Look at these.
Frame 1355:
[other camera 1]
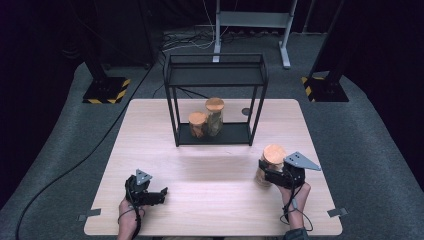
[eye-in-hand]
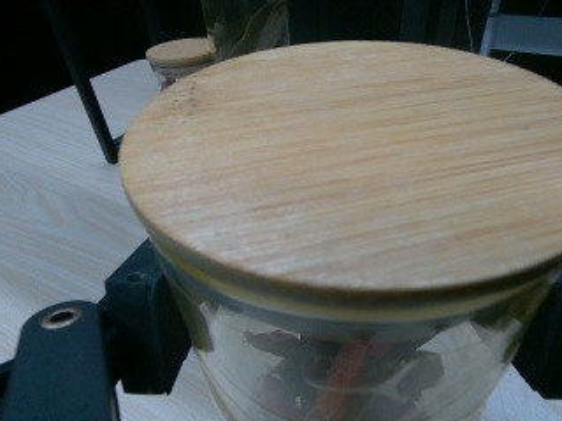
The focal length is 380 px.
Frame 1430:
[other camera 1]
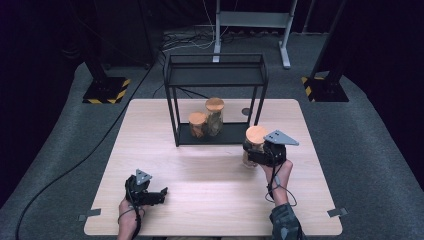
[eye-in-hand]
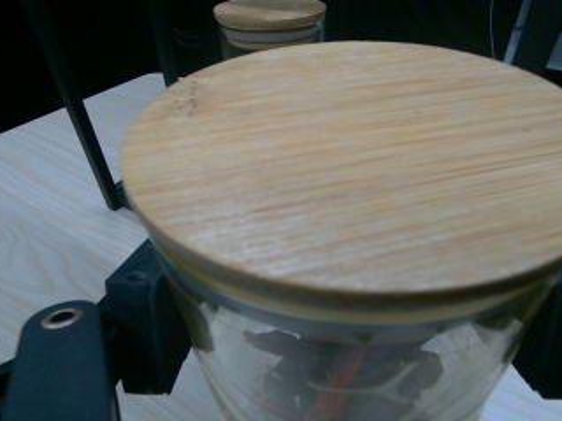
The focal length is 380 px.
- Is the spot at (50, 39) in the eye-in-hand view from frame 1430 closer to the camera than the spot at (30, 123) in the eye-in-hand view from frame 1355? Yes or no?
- Yes
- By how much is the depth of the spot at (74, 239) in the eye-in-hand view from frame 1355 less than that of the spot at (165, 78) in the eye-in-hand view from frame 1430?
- 5.1 cm
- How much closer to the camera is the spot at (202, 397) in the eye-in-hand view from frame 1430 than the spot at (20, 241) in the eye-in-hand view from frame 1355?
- 9.7 cm
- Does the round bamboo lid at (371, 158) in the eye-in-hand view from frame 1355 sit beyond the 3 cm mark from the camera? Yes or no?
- Yes
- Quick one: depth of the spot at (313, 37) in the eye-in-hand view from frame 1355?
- About 166.6 cm
